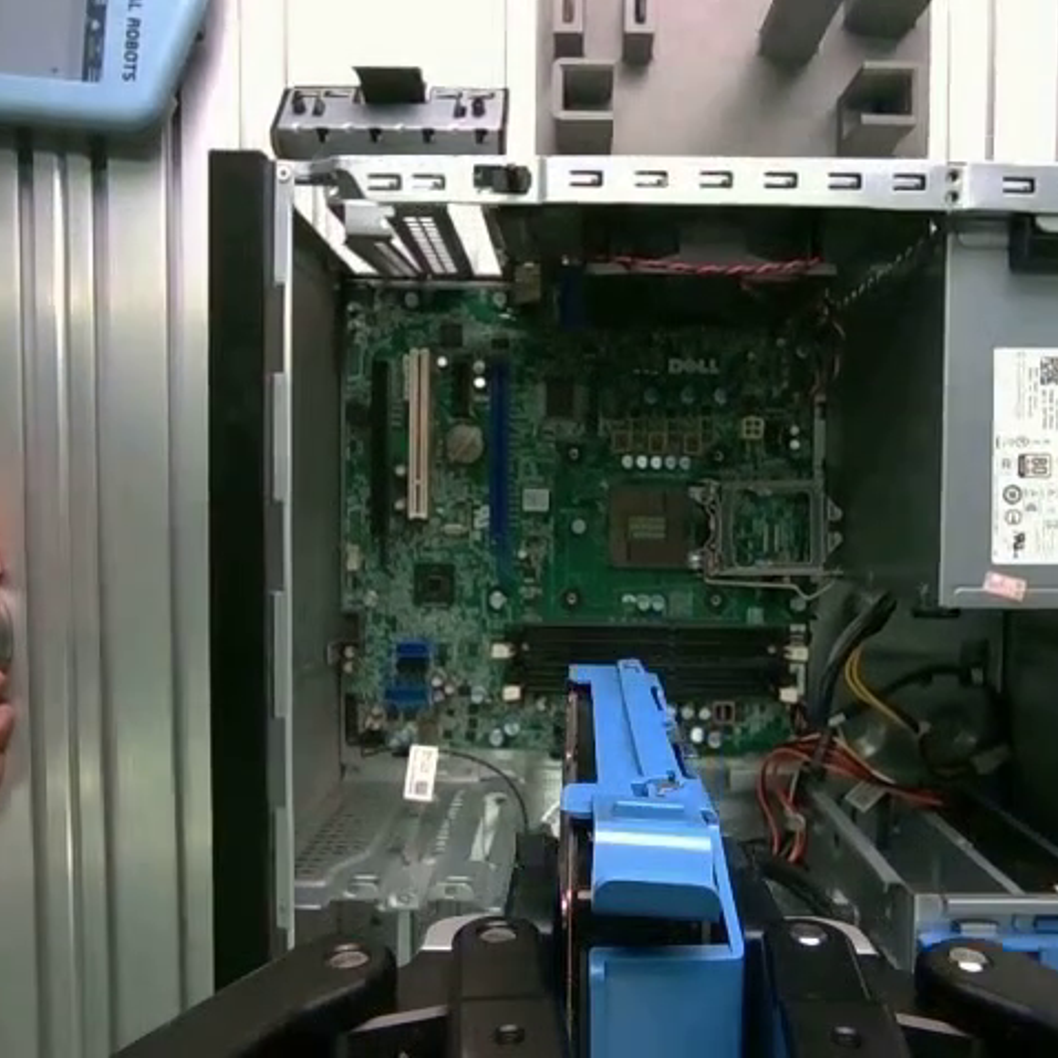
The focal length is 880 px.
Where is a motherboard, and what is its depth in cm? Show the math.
Pixel: (569, 492)
Edge pixels: (346, 518), (835, 527)
Span in pixels = √((835 − 346)² + (527 − 518)²) = 489 px
Actual span ≈ 24.8 cm
Depth = focal length × actual span ÷ span in pixels = 880 × 24.8 ÷ 489 = 44.6 cm
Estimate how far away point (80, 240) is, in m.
0.465
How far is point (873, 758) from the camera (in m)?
0.462
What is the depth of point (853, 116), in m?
0.446
